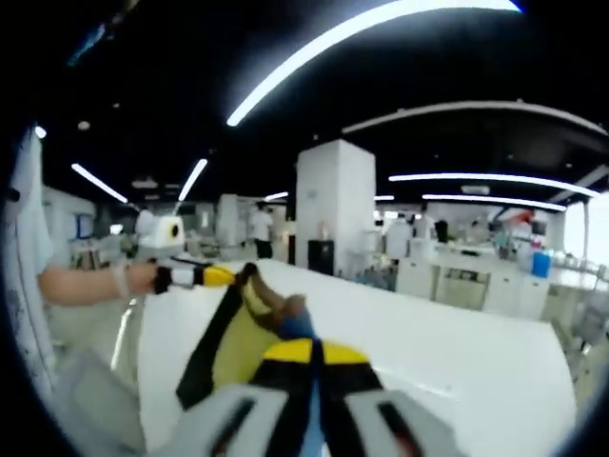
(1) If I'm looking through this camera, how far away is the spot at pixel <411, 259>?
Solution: 2.21 metres
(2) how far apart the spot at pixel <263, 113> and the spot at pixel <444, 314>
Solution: 3.22 metres
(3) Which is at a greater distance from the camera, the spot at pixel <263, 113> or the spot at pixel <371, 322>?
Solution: the spot at pixel <263, 113>
